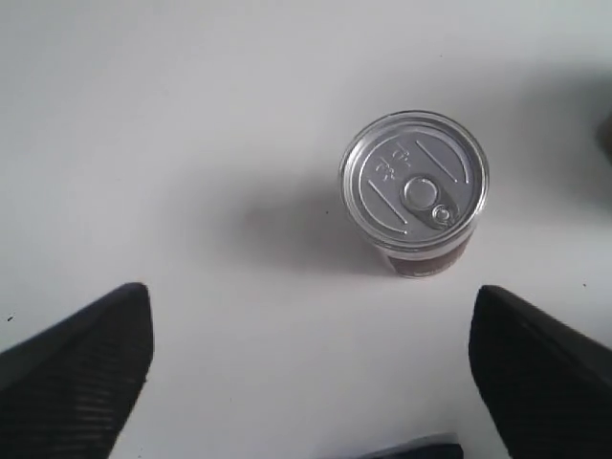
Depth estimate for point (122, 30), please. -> 45.7 cm.
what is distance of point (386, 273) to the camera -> 34.4 cm.
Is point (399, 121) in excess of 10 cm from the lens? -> Yes.
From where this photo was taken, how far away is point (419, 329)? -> 33.0 cm.
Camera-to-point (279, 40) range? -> 41.3 cm.
